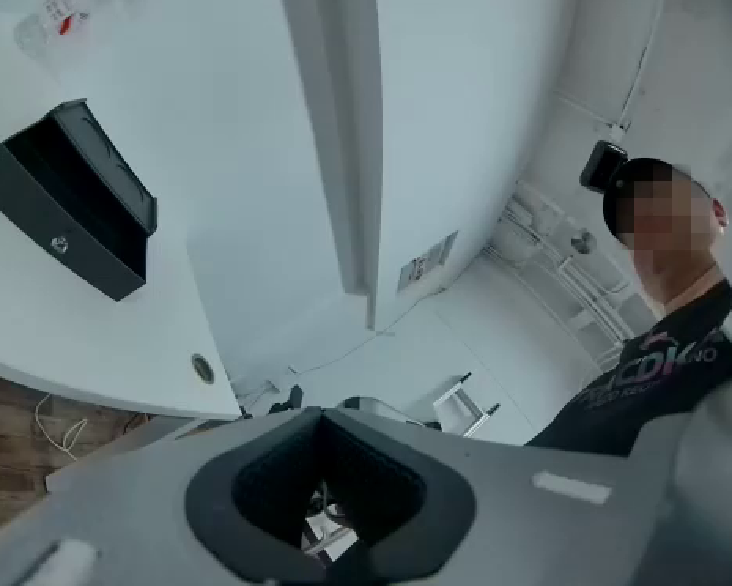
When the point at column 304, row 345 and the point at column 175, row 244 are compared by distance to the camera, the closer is the point at column 175, row 244.
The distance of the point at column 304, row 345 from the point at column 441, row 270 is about 125.3 cm.
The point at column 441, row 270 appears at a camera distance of 197.5 cm.
